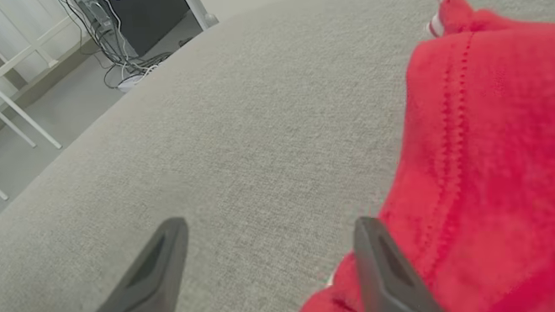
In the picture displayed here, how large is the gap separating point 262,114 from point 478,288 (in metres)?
0.173

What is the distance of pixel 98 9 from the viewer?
1842 millimetres

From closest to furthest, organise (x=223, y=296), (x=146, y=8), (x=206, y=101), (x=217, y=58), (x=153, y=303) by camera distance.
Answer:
1. (x=153, y=303)
2. (x=223, y=296)
3. (x=206, y=101)
4. (x=217, y=58)
5. (x=146, y=8)

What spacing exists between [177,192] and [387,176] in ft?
0.395

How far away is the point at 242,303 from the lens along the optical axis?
0.491ft

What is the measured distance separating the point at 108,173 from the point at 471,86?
10.35 inches

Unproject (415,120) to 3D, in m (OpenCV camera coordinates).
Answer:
(0.039, -0.010, 0.119)

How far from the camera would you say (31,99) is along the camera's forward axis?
271.8cm

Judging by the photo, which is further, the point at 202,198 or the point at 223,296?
the point at 202,198

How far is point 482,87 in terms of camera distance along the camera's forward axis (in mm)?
106

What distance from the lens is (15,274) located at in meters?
0.270

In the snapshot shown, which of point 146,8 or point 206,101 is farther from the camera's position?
point 146,8

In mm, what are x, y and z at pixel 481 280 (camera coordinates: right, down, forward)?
(44, 27, 89)

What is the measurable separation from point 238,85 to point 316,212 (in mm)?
160

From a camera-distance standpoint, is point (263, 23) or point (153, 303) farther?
point (263, 23)

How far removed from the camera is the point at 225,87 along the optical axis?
30.9cm

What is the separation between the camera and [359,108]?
0.657 feet

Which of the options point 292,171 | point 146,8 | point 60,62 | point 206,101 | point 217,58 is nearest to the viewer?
point 292,171

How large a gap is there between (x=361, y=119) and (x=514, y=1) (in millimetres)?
99

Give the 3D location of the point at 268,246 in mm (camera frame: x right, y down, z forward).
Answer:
(-4, 36, 162)

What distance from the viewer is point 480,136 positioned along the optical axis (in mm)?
104

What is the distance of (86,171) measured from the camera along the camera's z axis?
33.3 centimetres

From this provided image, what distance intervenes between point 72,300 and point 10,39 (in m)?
2.983
